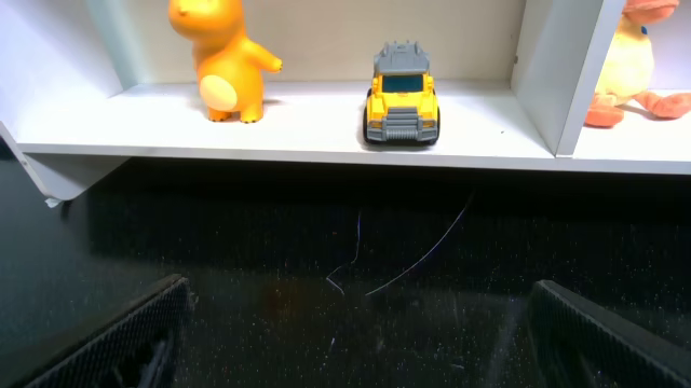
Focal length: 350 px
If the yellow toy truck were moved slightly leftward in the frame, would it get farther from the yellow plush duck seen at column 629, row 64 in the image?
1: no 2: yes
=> 2
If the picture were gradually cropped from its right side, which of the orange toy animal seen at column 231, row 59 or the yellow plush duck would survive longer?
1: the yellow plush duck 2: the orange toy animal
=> 2
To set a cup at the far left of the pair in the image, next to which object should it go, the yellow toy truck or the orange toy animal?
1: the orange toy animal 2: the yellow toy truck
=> 1
